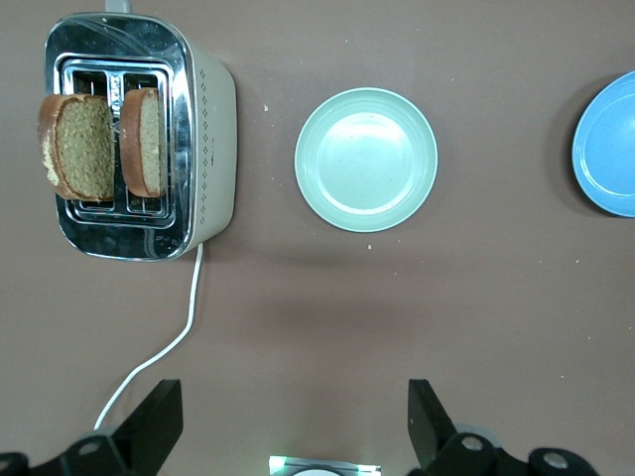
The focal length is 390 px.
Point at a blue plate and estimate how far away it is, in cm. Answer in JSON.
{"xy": [610, 149], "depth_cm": 52.8}
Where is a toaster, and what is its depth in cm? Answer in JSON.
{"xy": [210, 149], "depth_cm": 44.1}
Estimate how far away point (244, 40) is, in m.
0.531
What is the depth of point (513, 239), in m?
0.571
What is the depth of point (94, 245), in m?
0.414
